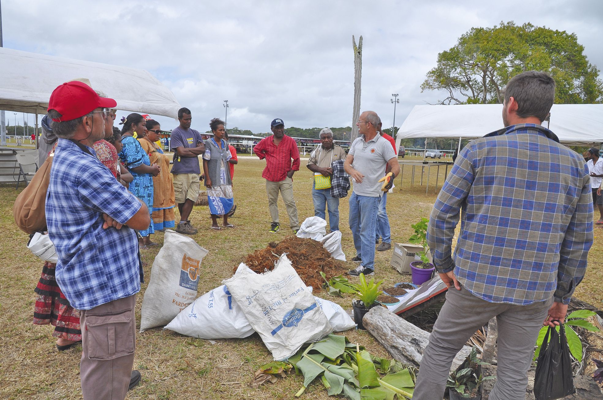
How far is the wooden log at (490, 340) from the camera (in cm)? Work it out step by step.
Edge pixels: (495, 317), (486, 362)
Real size ≈ 29.3 cm
Size in pixels = √((495 − 486)² + (362 − 317)²) = 46 px
Focal length ≈ 360 px
Depth = focal length × real size / size in pixels = 360 × 29.3 / 46 = 229.3 cm
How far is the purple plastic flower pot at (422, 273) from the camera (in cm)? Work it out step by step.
Edge pixels: (420, 260), (420, 285)
Real size ≈ 28.2 cm
Size in pixels = 285 − 260 = 25 px
Depth = focal length × real size / size in pixels = 360 × 28.2 / 25 = 406.1 cm
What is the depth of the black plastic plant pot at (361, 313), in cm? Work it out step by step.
Edge pixels: (361, 300), (361, 329)
Real size ≈ 25.8 cm
Size in pixels = 329 − 300 = 29 px
Depth = focal length × real size / size in pixels = 360 × 25.8 / 29 = 320.3 cm
